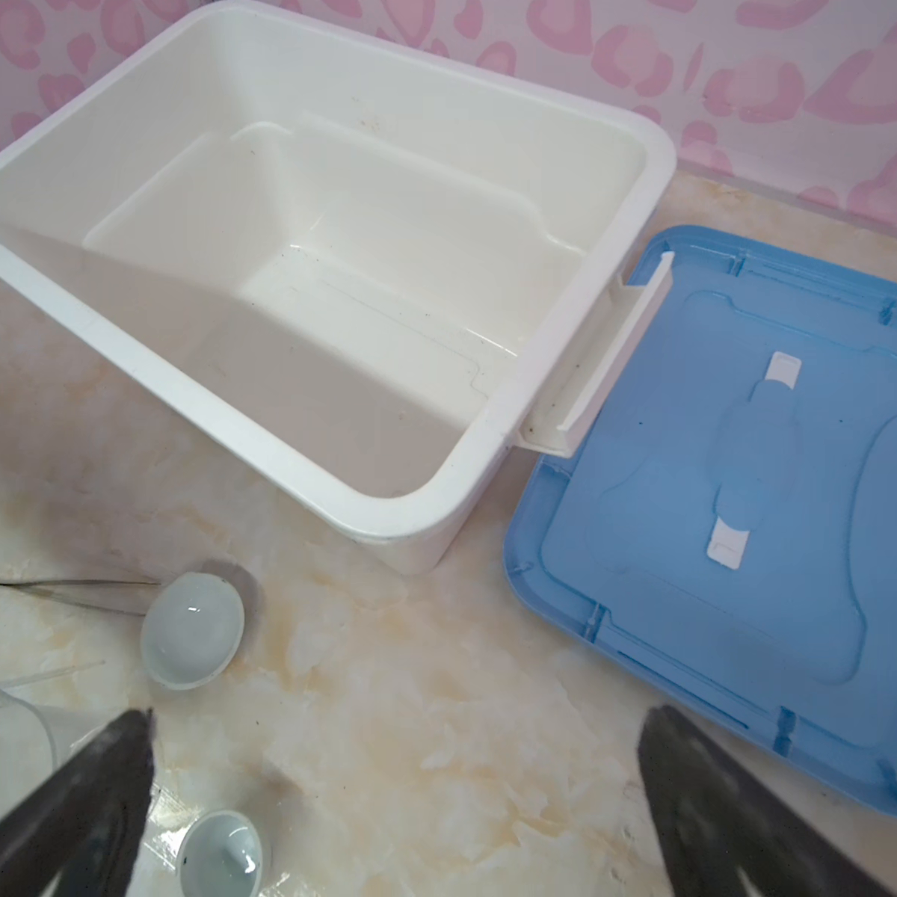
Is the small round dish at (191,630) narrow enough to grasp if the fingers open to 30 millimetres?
no
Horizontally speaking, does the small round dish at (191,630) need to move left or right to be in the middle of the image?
right
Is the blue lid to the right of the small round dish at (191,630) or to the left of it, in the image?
right
